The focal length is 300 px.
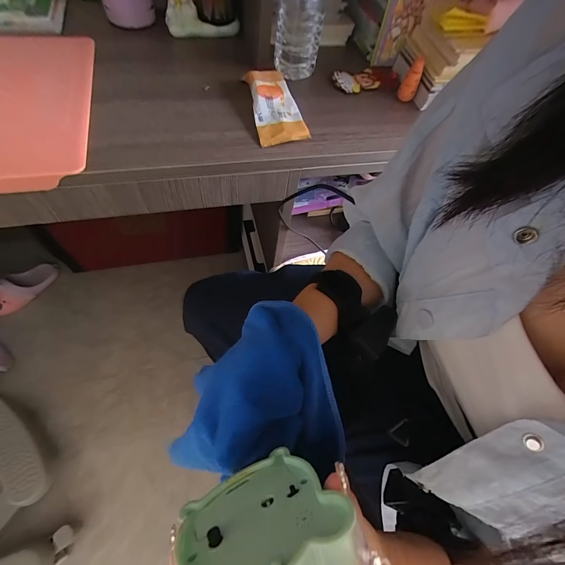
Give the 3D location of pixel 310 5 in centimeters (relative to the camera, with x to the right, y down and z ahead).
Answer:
(4.3, -42.5, 46.1)

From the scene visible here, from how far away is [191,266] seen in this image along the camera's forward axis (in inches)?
43.79

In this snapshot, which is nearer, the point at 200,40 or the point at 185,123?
the point at 185,123

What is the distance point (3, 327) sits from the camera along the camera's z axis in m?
0.938

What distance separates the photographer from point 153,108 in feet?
1.390

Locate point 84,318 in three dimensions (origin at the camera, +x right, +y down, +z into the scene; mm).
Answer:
(-674, 122, 1007)

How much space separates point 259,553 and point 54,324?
3.703 feet

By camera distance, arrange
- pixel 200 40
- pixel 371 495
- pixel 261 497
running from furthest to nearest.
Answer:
pixel 200 40 > pixel 371 495 > pixel 261 497

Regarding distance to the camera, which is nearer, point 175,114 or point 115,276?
point 175,114

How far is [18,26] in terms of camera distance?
1.615 ft

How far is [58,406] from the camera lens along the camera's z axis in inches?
33.67

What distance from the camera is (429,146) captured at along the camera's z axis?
0.258 meters

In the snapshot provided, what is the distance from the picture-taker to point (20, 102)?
39.3cm

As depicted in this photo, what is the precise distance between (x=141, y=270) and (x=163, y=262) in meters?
0.082

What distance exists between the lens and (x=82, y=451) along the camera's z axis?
0.797 metres

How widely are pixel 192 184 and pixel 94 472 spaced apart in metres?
0.833

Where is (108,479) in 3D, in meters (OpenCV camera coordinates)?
(-0.465, 0.526, 0.792)

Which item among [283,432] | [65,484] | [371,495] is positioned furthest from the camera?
[65,484]

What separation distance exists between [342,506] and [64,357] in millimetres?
1084

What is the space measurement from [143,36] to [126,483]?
1032 millimetres

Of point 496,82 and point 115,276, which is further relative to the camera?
point 115,276

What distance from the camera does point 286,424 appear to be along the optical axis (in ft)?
0.701

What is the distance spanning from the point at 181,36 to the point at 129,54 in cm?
11.5
